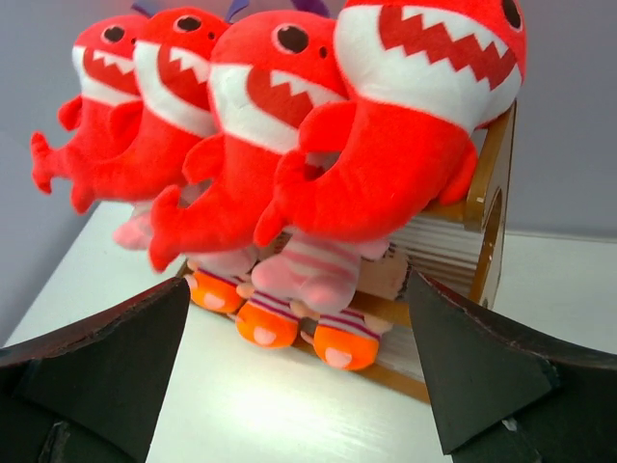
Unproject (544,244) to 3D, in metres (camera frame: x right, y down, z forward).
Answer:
(0.314, 0.014, 0.508)

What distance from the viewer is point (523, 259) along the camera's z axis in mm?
508

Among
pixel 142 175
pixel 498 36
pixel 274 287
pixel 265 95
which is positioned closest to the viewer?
pixel 498 36

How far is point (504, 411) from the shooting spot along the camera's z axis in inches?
2.96

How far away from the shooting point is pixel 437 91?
0.665 ft

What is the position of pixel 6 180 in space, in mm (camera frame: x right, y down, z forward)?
(-644, -113, 798)

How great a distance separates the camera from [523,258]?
508mm

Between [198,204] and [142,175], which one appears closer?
[198,204]

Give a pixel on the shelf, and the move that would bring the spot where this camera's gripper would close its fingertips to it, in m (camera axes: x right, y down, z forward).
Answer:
[491,183], offset (0.122, -0.052, 0.097)

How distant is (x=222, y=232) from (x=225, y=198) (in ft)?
0.078

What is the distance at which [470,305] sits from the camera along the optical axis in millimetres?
107

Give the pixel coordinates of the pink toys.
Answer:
(313, 275)

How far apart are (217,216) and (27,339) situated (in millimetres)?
754

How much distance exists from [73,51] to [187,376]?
459mm

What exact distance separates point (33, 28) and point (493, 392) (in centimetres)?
66.5

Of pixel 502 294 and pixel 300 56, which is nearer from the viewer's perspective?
pixel 300 56

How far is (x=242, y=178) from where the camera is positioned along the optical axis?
0.853ft

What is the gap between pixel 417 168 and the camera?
216 mm

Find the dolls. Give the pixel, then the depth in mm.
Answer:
[337,342], 435 mm

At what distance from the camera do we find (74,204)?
0.333 m
